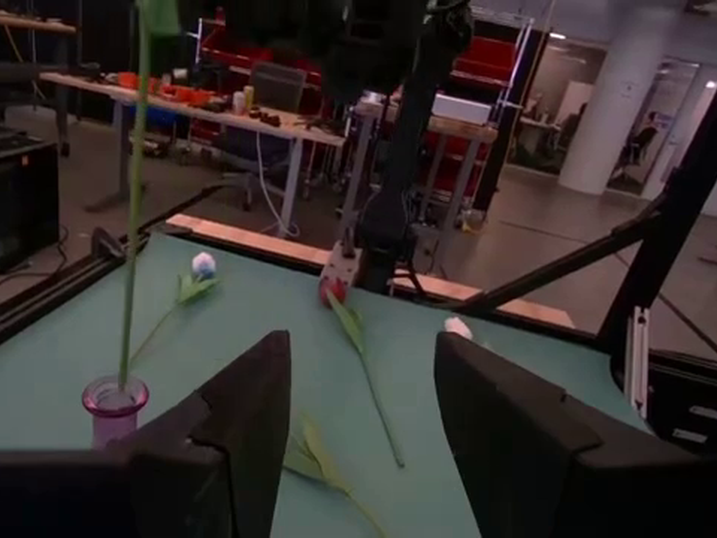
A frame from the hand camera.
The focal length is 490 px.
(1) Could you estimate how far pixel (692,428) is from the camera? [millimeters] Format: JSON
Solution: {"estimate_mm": 744}
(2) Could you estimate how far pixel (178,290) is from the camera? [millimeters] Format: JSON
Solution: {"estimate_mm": 652}
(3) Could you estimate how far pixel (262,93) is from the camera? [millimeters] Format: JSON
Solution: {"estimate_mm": 3480}
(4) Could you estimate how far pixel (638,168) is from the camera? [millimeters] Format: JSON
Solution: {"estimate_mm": 5066}
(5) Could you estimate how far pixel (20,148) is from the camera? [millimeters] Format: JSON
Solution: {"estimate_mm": 2129}
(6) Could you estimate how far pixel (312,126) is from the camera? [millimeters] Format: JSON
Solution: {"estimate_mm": 2950}
